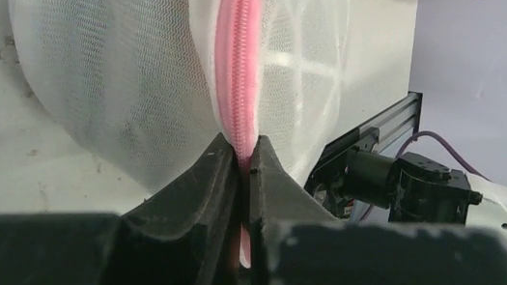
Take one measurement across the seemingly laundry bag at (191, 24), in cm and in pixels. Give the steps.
Physical size: about 14.3 cm
Endpoints: (13, 24), (346, 24)
Size in pixels = 346 - 13 = 333 px
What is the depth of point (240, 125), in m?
0.12
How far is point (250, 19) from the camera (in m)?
0.12
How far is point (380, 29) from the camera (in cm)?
56.4
